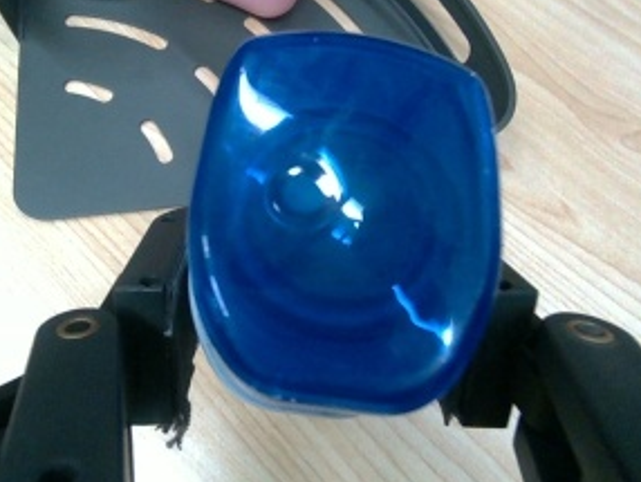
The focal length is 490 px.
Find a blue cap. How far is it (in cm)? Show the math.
Location: (344, 229)
Opposite edges: (345, 34), (345, 411)
Size in the image = 411 - 34 = 377 px
Physical size: about 5.5 cm
Distance from the camera = focal length * physical size / size in the image = 490 * 5.5 / 377 = 7.1 cm
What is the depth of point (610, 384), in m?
0.06
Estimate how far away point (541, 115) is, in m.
0.25
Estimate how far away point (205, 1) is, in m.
0.26
